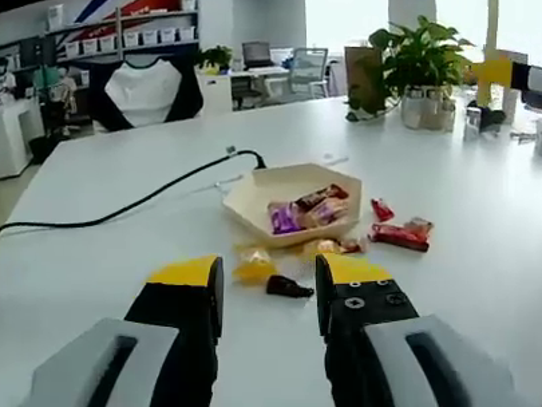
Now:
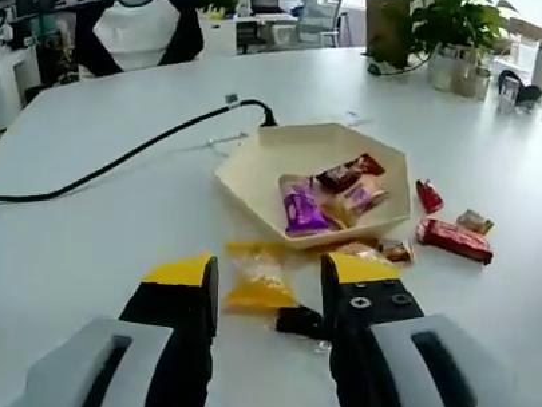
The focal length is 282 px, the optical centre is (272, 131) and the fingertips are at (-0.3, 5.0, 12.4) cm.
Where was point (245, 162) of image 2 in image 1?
[244, 194]
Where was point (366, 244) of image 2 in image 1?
[328, 240]
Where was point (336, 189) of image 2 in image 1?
[308, 208]
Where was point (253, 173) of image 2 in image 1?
[250, 201]
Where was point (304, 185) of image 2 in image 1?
[285, 207]
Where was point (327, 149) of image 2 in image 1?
[305, 183]
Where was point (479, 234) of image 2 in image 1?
[421, 233]
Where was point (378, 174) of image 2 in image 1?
[342, 198]
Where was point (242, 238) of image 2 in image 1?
[244, 243]
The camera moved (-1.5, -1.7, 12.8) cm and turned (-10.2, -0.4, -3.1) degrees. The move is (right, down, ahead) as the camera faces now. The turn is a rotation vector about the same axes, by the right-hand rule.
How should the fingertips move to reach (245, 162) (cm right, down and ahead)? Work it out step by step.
In image 1: (244, 194)
Lens distortion: too large to triangulate
Estimated depth: about 32.0 cm
Right of the camera = (x - centre x) * depth / focal length = (245 - 272) * 32.0 / 282 = -3.1 cm
Down from the camera = (y - centre y) * depth / focal length = (162 - 131) * 32.0 / 282 = 3.5 cm
Offset = (right, down, depth) - fingertips = (-3.1, 3.5, 32.0) - (-0.3, 5.0, 12.4) = (-2.8, -1.5, 19.6) cm
Is that point where the fingertips would close? no
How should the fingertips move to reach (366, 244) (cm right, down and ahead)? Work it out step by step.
In image 1: (328, 240)
Lens distortion: noticeable, but triangulation still works here
Corrected for the turn = (328, 240) rotated by (10.2, 0.4, 3.1) degrees = (323, 188)
Shift in y = 188 - 244 = -56 px
Pixels from centre = 188 - 131 = 57 px
Depth = (focal length * move down - pixels from centre * move ahead) / shift = (282 * (-1.7) - 57 * 12.8) / (-56) = (-479.4 - 729.6) / (-56) = -1209 / (-56) = 21.6 cm
Right of the camera: about 8.0 cm
Down from the camera: about 9.6 cm
Offset = (right, down, depth) - fingertips = (8.0, 9.6, 21.6) - (-0.3, 5.0, 12.4) = (8.3, 4.6, 9.2) cm
Is that point where the fingertips would close? no
